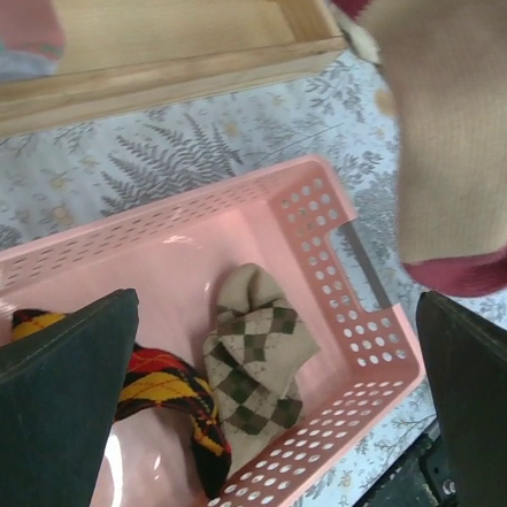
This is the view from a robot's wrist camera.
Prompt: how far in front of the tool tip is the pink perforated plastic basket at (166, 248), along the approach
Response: Approximately 0.168 metres

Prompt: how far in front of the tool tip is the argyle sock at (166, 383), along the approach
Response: Approximately 0.049 metres

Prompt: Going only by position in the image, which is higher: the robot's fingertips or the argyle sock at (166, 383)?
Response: The robot's fingertips

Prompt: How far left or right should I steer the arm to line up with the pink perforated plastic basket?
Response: Left: 0.095 metres

